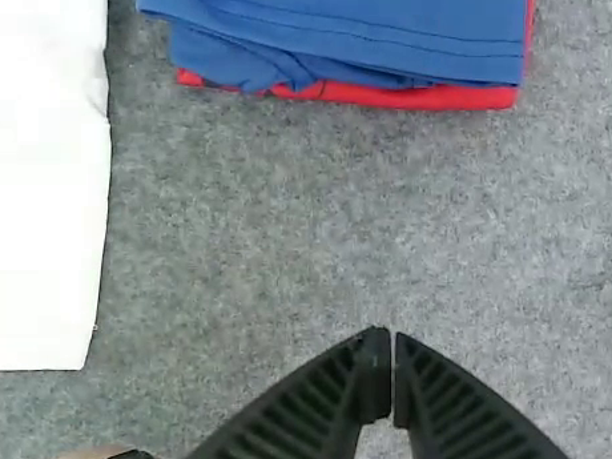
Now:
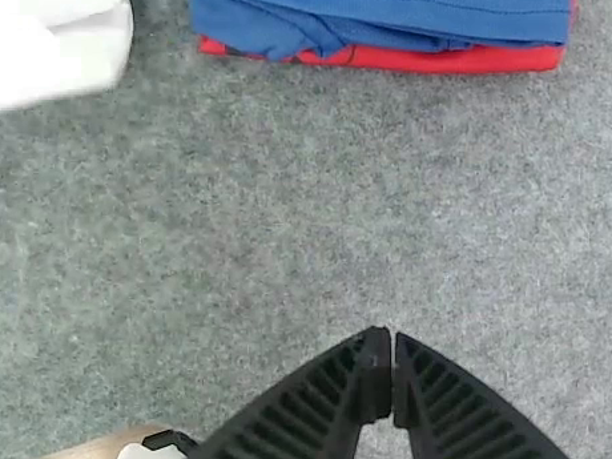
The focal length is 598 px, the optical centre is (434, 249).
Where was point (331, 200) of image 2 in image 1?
[300, 225]
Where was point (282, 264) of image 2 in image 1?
[251, 286]
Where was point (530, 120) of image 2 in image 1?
[488, 154]
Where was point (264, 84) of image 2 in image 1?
[237, 115]
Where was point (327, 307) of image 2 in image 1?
[294, 329]
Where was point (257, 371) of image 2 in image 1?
[223, 391]
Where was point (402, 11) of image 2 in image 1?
[371, 51]
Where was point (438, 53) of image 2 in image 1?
[403, 90]
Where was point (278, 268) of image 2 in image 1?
[247, 290]
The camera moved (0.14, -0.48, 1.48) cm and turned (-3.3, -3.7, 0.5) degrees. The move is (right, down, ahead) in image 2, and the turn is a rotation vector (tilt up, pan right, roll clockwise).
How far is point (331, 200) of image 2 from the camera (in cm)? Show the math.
Match in image 1: (300, 225)
Lens distortion: small
Corrected for the turn = (300, 225) rotated by (3.3, 3.7, -0.5) degrees = (339, 192)
Disparity in x = 339 − 331 = 8 px, too small to triangulate
Depth ≈ 26.2 cm
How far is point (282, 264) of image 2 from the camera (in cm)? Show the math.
Match in image 1: (251, 286)
Lens distortion: small
Corrected for the turn = (251, 286) rotated by (3.3, 3.7, -0.5) degrees = (293, 253)
Disparity in x = 293 − 282 = 11 px
Pixels from centre = 293 − 434 = -141 px
Depth = (focal length × move right − pixels from centre × move ahead) / disparity = (598 × 0.14 − (-141) × 1.48) / 11 = (83.72 − (-208.68)) / 11 = 292.4 / 11 = 26.6 cm
